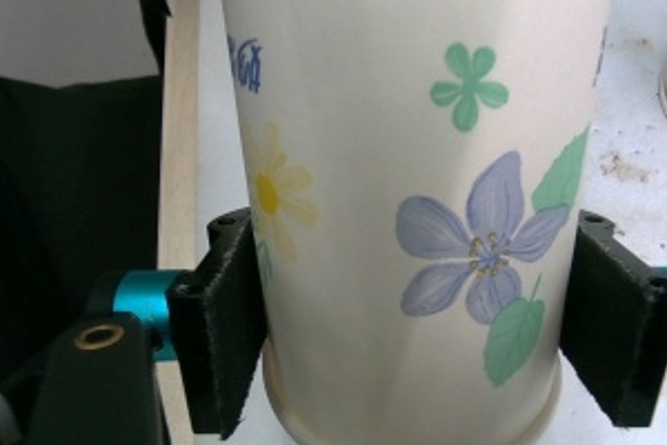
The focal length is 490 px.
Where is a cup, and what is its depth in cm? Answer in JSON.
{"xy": [414, 103], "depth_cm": 6.1}
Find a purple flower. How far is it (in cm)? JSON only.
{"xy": [476, 248], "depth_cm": 7.1}
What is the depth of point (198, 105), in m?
0.199
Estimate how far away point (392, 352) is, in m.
0.077
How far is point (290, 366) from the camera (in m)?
0.089
